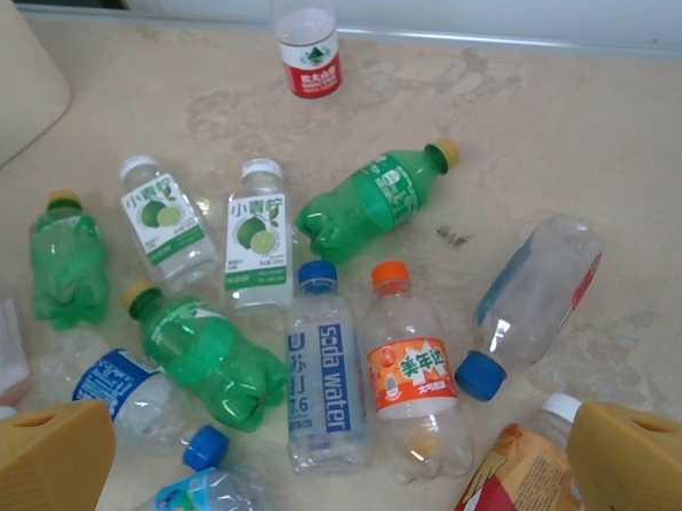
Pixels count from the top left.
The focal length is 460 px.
Operator: Hey, can you tell me whether the red-labelled bottle at (305, 20) is closer to the camera or farther from it than the blue-capped bottle at (328, 420)? Format: JSON
Robot: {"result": "farther"}
Operator: Using the wrist camera's axes, express the position of the red-labelled bottle at (305, 20) relative to the soda bottle at (387, 192) as left/right, up/down and forward/back distances. (in inches) Use signs: + is right and up and forward. Format: JSON
Robot: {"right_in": -2.8, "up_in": 6.8, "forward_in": 2.0}
Operator: To get to the soda bottle at (387, 192), what vertical direction in the photo does the blue-capped bottle at (328, 420) need to move in? Format: JSON
Robot: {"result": "up"}
